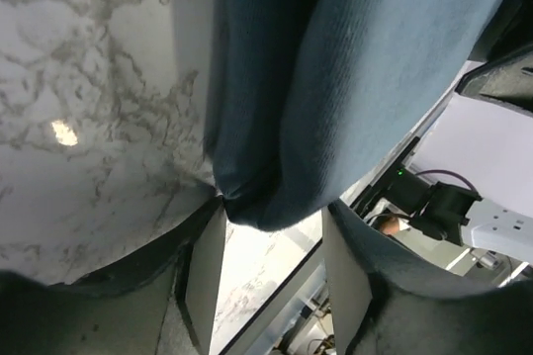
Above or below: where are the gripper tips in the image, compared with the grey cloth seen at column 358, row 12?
Below

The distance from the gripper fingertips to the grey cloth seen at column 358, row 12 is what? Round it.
Approx. 0.09 m

